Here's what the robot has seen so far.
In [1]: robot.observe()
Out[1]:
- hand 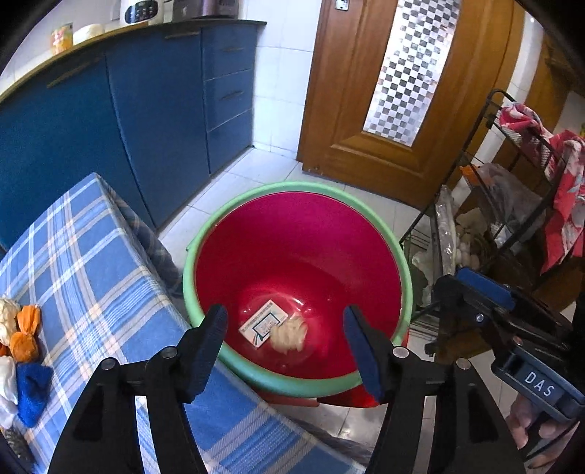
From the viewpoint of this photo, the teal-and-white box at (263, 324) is 39.7 cm away.
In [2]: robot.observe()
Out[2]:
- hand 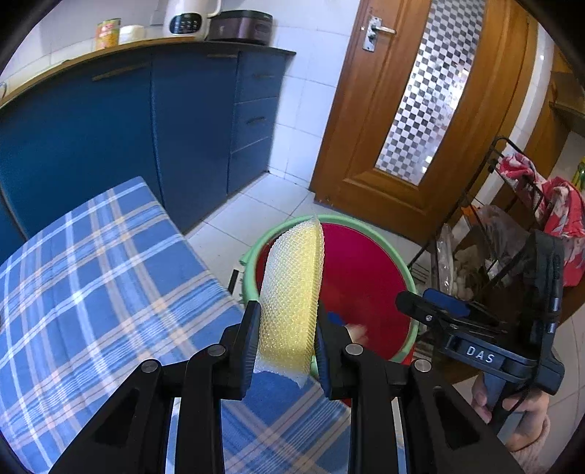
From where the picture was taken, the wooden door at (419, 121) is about 75.2 cm away.
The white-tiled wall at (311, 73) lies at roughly 87.0 cm from the camera.
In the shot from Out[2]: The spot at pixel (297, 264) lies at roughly 11.0 cm from the camera.
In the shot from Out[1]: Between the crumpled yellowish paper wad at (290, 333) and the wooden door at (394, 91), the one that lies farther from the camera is the wooden door.
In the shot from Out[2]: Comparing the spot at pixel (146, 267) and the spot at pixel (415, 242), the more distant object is the spot at pixel (415, 242).
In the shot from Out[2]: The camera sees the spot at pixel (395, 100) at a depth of 72.9 cm.
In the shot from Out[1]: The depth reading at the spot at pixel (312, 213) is 30.9 cm.
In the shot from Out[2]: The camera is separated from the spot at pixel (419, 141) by 81.9 cm.
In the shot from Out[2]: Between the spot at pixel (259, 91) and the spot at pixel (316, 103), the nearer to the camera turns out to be the spot at pixel (259, 91).
